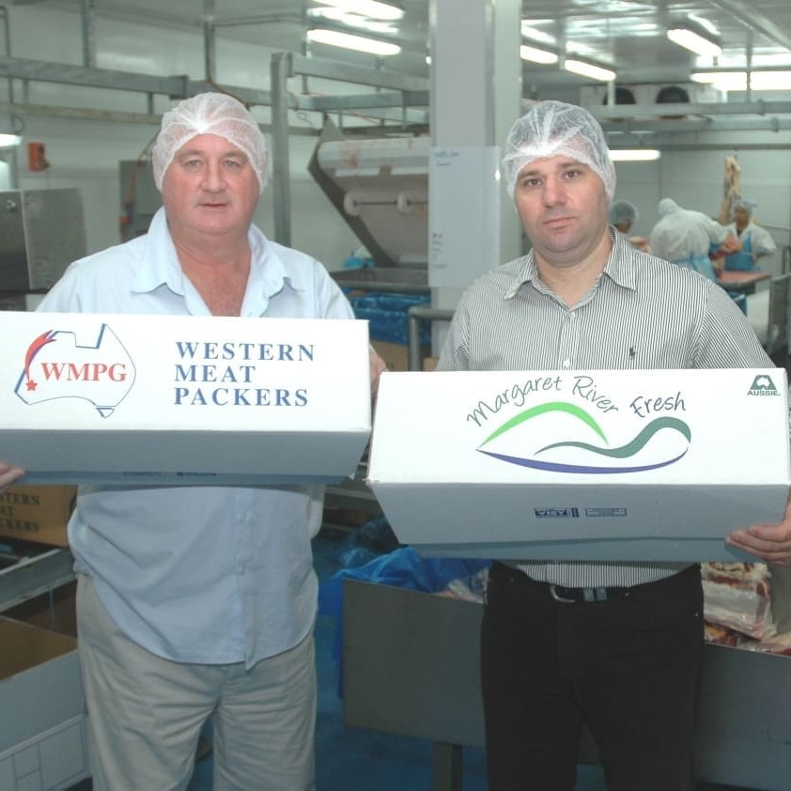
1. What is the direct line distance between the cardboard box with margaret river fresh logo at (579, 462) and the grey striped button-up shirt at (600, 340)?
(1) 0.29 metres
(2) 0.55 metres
1
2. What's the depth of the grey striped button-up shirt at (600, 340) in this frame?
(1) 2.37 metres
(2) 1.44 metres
1
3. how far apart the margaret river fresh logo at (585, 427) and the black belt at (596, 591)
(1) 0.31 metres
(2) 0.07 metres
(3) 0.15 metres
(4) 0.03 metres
1
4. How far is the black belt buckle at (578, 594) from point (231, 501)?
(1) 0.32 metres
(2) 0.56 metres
2
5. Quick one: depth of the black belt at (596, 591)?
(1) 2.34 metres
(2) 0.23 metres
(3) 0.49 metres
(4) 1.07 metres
1
